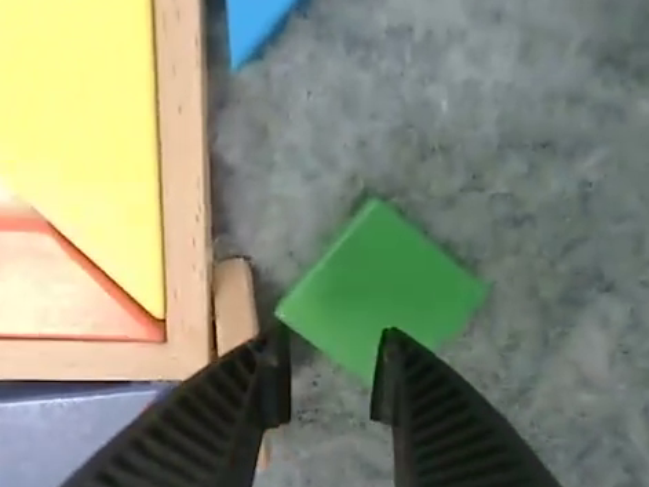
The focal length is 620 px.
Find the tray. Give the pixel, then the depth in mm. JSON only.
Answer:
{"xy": [181, 124], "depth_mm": 129}

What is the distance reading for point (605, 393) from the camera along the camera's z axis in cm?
15.5

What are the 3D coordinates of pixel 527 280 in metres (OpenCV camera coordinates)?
(0.048, 0.009, 0.148)

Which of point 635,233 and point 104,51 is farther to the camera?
point 635,233

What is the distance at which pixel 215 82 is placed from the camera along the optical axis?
0.446 ft

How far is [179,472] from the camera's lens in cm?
8.7

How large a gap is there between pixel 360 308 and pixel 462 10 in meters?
0.068

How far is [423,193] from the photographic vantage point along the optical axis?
0.469 feet

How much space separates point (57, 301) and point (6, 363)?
0.059ft

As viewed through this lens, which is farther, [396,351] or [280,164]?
[280,164]

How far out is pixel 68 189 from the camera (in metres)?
0.132

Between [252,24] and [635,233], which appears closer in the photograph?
[252,24]

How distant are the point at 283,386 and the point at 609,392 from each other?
86mm

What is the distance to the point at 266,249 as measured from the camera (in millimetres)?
146

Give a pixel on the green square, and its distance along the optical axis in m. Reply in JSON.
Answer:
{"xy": [383, 279], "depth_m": 0.140}

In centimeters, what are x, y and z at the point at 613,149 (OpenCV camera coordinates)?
(6.4, -2.1, 14.1)

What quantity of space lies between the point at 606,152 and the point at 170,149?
9.6 cm

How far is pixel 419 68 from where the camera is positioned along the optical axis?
0.136 metres

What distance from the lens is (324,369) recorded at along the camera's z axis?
153 mm
